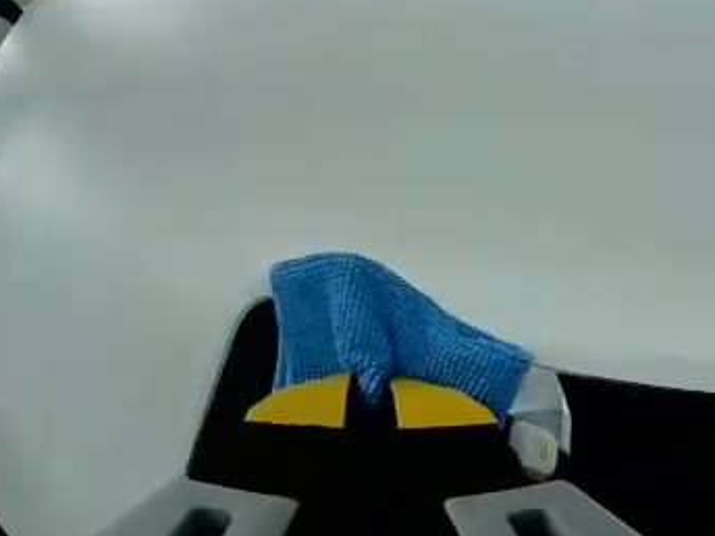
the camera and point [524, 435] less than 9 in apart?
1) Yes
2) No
1

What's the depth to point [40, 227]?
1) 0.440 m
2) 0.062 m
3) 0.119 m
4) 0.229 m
4

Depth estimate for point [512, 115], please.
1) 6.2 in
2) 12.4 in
1

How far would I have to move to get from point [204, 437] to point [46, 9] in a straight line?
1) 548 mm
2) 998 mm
1

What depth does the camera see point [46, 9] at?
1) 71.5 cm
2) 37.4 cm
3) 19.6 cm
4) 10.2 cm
2

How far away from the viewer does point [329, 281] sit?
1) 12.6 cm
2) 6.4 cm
1

